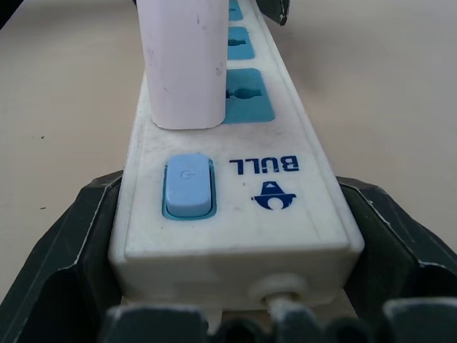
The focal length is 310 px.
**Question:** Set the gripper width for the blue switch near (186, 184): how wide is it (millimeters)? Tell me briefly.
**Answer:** Edge to edge, the blue switch near (186, 184) spans 12 millimeters.

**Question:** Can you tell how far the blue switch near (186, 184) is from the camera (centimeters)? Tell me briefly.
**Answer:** The blue switch near (186, 184) appears at a camera distance of 7.4 centimeters.

